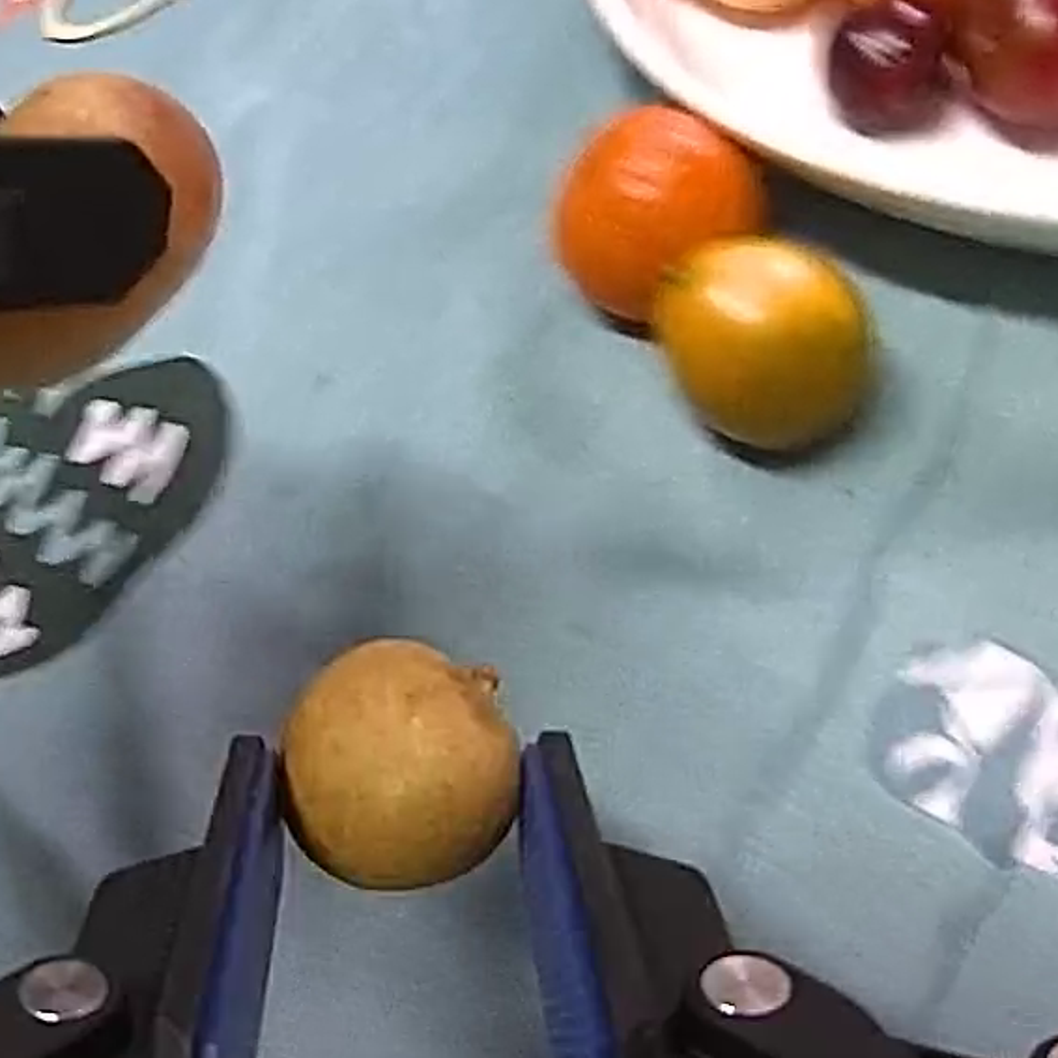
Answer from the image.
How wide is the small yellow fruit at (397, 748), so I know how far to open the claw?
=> About 25 millimeters
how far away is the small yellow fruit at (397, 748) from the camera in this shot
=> About 115 millimeters
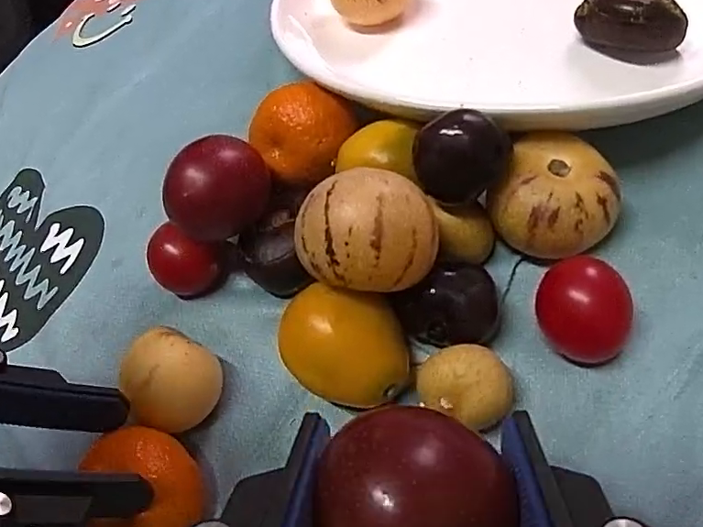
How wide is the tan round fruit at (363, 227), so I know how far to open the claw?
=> About 41 millimeters
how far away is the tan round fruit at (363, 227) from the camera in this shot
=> About 152 millimeters
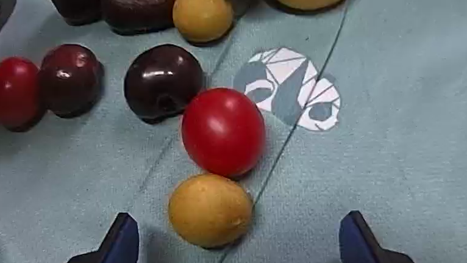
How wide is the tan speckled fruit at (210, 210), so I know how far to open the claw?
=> About 27 millimeters
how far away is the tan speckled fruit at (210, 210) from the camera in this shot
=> About 116 millimeters
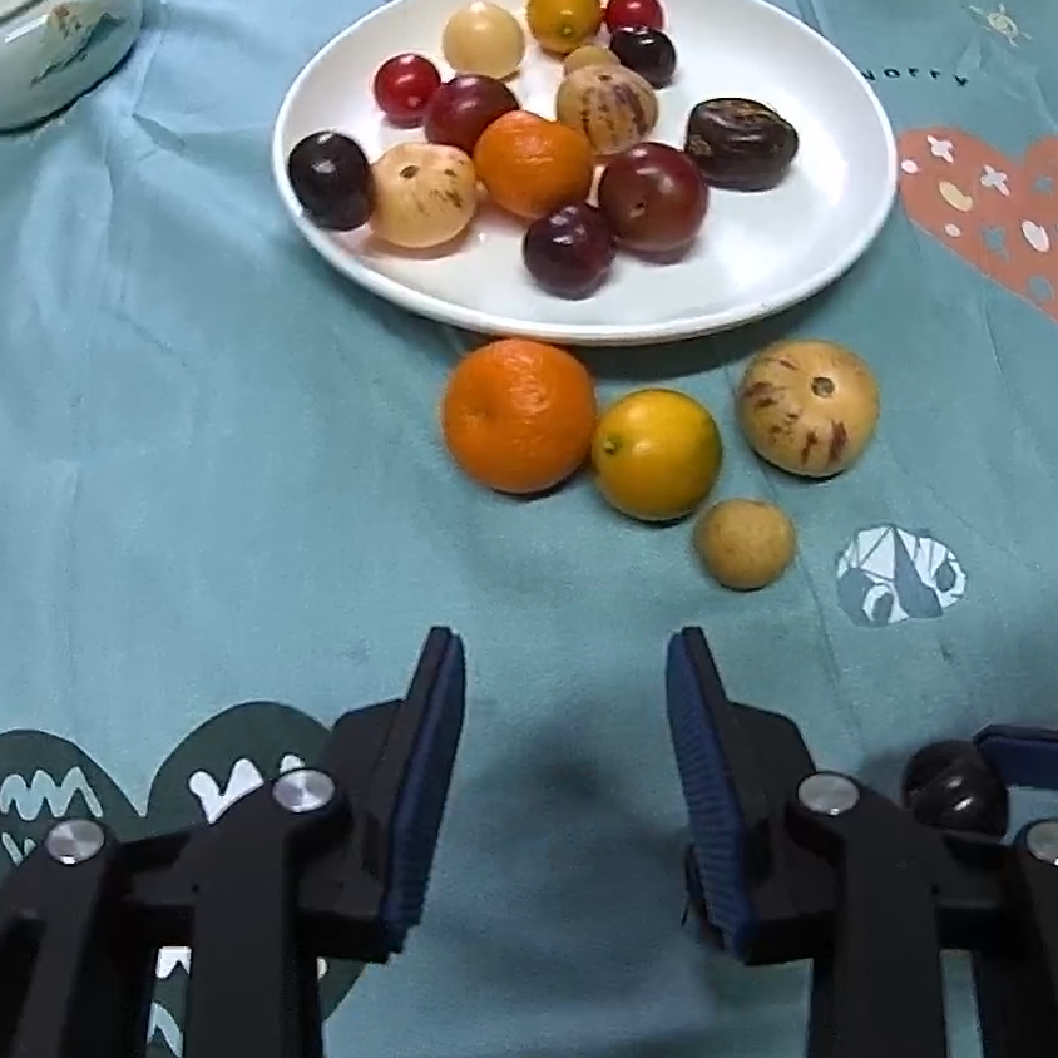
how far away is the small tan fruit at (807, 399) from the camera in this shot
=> About 224 millimeters
